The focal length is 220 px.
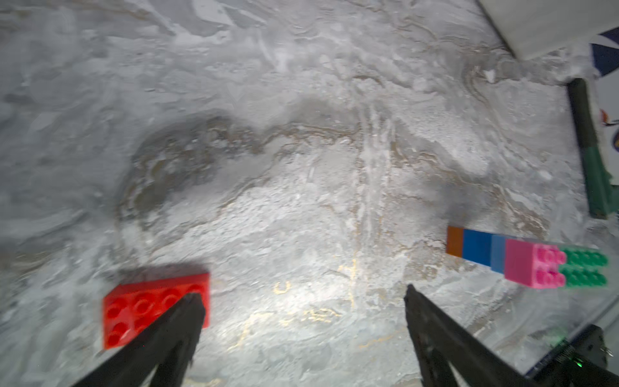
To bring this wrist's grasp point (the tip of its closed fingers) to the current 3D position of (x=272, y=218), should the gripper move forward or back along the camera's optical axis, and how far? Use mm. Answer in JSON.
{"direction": "forward", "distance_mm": 99}

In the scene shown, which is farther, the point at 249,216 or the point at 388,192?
the point at 388,192

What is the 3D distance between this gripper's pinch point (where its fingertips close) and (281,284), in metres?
0.108

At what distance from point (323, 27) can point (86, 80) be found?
0.200 meters

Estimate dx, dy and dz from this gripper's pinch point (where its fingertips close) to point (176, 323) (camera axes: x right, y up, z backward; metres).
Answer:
(-0.047, 0.003, 0.016)

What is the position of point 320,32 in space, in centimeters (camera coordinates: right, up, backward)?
(1.6, 14.0, -21.4)

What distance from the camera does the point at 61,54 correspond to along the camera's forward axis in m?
0.149

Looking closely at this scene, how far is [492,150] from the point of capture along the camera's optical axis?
29.2cm

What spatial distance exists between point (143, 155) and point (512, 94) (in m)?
0.456

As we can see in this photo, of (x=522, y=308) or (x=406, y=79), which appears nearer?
(x=406, y=79)

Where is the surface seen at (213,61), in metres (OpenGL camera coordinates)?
(-0.076, 0.096, -0.181)

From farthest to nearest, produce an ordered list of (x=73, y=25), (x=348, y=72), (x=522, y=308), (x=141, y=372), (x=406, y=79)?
(x=522, y=308), (x=406, y=79), (x=348, y=72), (x=73, y=25), (x=141, y=372)

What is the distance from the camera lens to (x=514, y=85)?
31.1 centimetres

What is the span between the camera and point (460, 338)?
68 millimetres

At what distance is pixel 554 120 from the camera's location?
0.342m

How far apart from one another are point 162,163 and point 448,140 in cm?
30.7

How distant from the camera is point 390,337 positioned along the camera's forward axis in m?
0.233

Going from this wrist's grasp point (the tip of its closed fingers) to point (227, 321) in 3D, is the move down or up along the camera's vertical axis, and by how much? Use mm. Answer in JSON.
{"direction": "down", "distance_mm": 57}

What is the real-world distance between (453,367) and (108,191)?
0.703 ft

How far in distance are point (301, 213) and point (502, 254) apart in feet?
0.589

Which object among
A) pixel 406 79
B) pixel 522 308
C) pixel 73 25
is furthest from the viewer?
pixel 522 308

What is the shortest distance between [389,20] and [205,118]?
0.221m

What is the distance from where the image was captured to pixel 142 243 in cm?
16.3

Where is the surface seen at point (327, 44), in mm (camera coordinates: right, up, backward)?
(22, 129, -216)

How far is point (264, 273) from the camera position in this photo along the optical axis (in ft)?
0.627

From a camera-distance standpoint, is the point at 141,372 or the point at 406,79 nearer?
the point at 141,372

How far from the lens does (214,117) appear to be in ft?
0.592
